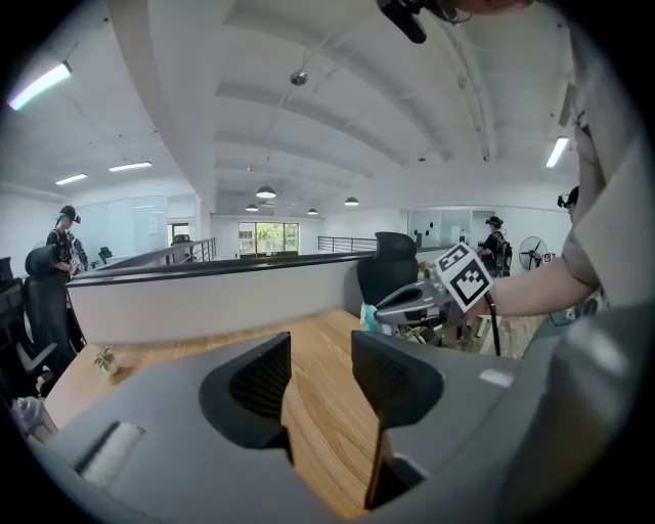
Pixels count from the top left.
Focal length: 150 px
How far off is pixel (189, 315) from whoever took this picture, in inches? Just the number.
17.8

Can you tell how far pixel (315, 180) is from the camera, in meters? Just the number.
5.628

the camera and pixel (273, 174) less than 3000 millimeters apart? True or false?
false

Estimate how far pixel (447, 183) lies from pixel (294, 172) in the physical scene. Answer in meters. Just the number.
5.203

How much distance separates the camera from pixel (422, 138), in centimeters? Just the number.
297.8

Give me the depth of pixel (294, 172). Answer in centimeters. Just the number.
515.8

